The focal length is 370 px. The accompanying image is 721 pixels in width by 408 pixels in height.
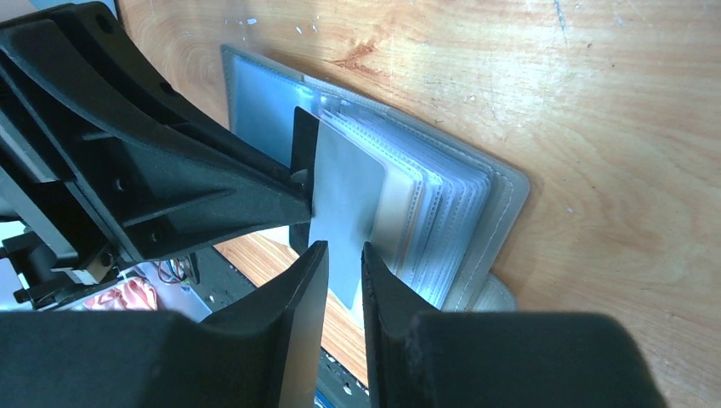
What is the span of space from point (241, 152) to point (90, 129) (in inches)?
2.22

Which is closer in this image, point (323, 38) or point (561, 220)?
point (561, 220)

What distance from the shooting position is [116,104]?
0.444ft

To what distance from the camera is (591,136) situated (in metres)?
0.095

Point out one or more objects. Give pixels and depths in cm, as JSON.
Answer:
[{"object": "grey sleeve page", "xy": [349, 188], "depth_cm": 14.6}, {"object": "thin dark pocket panel", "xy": [302, 144], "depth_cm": 16.0}]

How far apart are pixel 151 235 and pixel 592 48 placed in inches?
7.16

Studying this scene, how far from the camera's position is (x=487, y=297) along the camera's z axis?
135 millimetres

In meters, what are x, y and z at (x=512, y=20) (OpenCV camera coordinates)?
(0.042, -0.049, 0.099)

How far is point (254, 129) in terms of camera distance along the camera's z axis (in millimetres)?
185

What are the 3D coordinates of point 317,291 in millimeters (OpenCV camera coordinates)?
(-13, 29, 119)

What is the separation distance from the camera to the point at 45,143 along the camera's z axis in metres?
0.130

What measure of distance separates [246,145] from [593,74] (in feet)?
0.444

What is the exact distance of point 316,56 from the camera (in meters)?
0.159

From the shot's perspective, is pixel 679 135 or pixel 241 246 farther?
pixel 241 246

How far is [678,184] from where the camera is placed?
8.6 cm

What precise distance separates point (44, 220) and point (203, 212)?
0.058 meters

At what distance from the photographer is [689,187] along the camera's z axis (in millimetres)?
85
